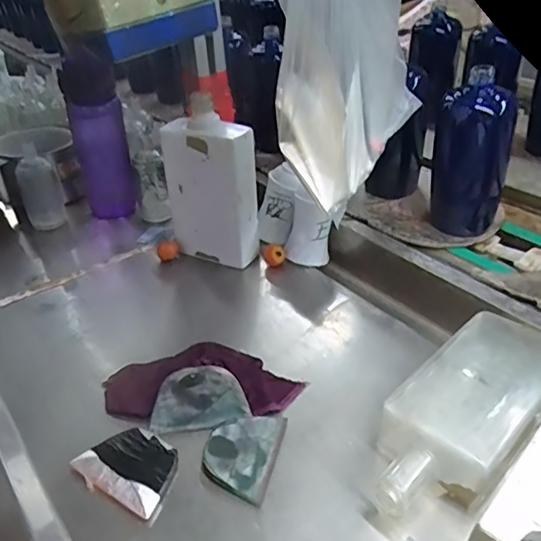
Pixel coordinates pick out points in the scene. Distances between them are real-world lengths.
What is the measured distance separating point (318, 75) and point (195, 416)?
310mm

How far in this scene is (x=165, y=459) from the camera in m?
0.44

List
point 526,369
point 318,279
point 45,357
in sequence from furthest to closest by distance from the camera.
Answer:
point 318,279
point 45,357
point 526,369

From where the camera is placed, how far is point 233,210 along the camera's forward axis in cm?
64.8

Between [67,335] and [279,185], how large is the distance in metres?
0.32

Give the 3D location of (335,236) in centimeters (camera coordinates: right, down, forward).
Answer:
(8.4, -4.4, 70.7)

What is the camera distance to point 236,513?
404 millimetres

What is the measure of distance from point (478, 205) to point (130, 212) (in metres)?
0.50

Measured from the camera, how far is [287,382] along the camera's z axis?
51.5 cm

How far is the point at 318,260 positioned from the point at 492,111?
10.18 inches

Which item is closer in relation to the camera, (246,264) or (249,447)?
(249,447)

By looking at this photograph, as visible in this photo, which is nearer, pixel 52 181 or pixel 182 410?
pixel 182 410

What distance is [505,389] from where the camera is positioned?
44.9cm

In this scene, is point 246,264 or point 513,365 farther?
point 246,264

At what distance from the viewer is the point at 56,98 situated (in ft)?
3.29

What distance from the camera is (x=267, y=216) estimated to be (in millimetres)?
717

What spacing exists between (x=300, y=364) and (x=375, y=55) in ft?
0.98

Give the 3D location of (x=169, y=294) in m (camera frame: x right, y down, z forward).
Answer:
(-0.128, 0.030, 0.682)

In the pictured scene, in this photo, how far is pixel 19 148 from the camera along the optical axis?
2.451 feet

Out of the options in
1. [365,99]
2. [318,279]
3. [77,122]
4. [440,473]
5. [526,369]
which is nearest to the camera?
[440,473]

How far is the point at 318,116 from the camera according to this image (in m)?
0.47

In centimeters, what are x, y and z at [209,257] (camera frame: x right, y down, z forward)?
(-8.0, -1.6, 69.8)

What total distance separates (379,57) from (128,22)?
9.64 inches
